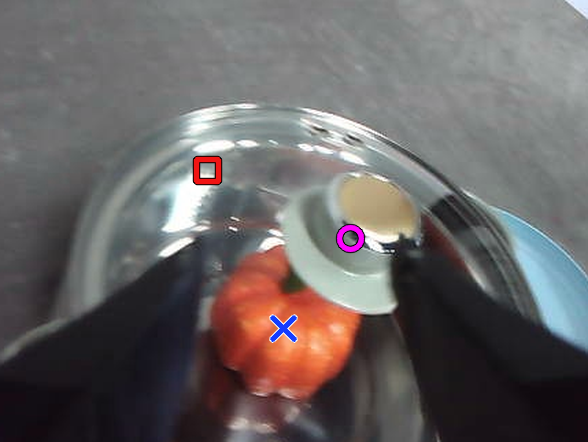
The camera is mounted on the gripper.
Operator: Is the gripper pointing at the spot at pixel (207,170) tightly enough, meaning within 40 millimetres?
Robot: nope
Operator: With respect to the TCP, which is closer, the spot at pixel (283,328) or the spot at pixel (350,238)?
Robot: the spot at pixel (350,238)
